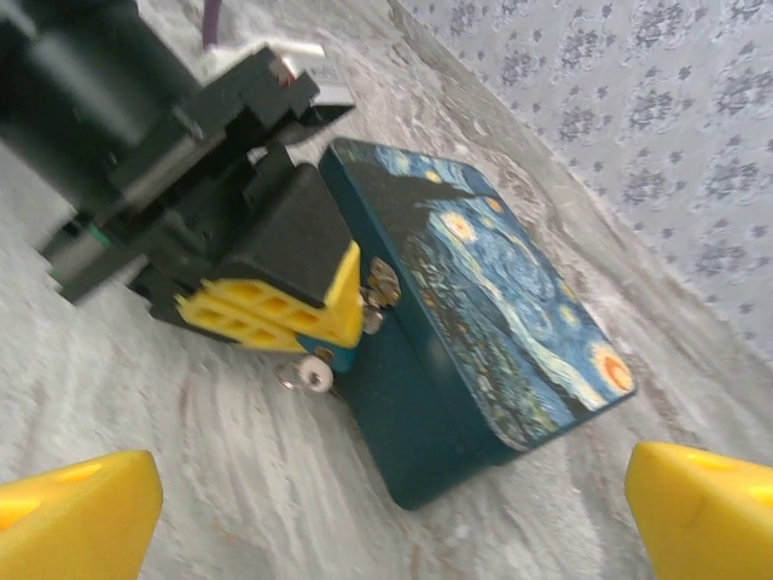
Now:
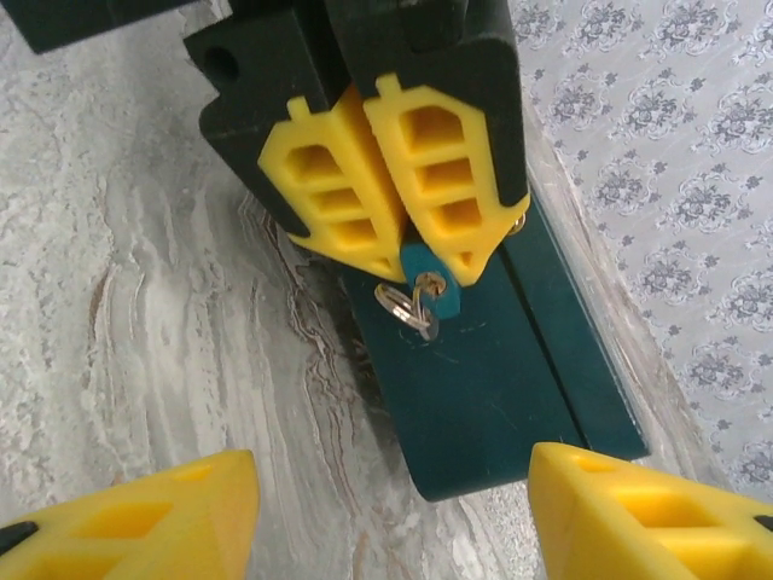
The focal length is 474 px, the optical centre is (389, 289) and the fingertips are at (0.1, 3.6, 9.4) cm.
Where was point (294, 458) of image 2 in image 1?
[346, 493]
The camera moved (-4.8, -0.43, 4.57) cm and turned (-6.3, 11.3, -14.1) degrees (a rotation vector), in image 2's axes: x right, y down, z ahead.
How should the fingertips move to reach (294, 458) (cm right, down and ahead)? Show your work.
Same point in image 1: (346, 493)
Lens distortion: small
With the camera's turn undone = (346, 493) rotated by (6.3, -11.3, 14.1) degrees = (210, 414)
Parallax in x = 210 - 294 = -84 px
Pixels from centre = 210 - 389 = -179 px
Depth = (focal length · move right - pixels from centre · move ahead) / parallax = (474 · (-4.8) - (-179) · 4.57) / (-84) = (-2275.2 - (-818.03)) / (-84) = -1457.17 / (-84) = 17.3 cm
Right of the camera = (x - centre x) · depth / focal length = (294 - 389) · 17.3 / 474 = -3.5 cm
Down from the camera = (y - centre y) · depth / focal length = (458 - 289) · 17.3 / 474 = 6.2 cm
From the fingertips = (right, down, depth) - fingertips = (-3.5, 6.2, 17.3) - (0.1, 3.6, 9.4) = (-3.6, 2.6, 7.9) cm
Between the fingers? no
